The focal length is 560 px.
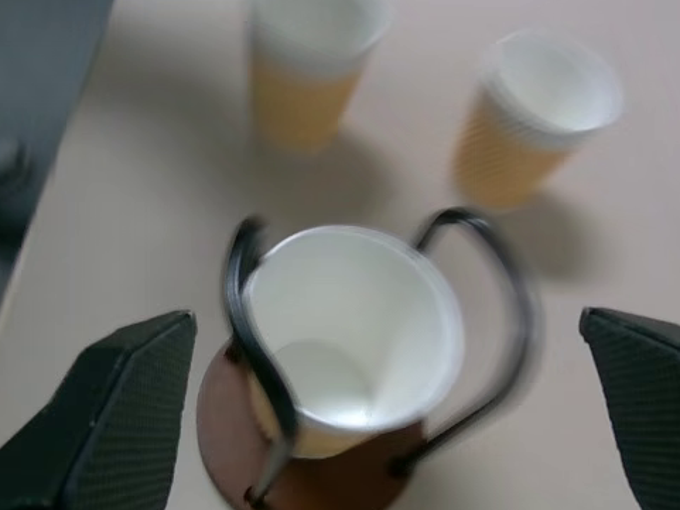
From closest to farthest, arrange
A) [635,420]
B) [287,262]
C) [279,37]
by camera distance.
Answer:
[635,420]
[287,262]
[279,37]

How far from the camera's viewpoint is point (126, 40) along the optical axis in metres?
0.368

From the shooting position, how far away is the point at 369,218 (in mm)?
331

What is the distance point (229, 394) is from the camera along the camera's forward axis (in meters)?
0.249

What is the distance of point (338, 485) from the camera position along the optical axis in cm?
23.8

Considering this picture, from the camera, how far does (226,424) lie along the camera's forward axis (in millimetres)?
242

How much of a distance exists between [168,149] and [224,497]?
0.198 meters

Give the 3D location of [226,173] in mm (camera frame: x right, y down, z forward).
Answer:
(-67, -48, 328)

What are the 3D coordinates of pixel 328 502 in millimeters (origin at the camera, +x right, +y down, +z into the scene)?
(-5, 106, 234)

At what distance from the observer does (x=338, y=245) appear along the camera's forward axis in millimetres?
206

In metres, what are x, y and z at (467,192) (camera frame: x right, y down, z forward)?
(0.079, -0.039, 0.349)

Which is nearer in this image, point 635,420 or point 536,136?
point 635,420

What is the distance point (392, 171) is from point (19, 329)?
22.6 centimetres

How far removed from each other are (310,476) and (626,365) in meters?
0.178

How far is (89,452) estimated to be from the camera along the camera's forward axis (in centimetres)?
6.0

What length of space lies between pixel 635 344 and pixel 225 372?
0.199 meters

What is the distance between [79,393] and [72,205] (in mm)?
256

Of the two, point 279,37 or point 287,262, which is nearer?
point 287,262

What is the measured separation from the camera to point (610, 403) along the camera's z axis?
0.095 meters

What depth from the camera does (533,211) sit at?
363mm

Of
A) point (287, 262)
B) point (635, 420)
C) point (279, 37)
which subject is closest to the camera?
point (635, 420)

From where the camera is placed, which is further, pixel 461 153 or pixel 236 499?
pixel 461 153

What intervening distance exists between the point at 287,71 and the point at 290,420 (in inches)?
7.71
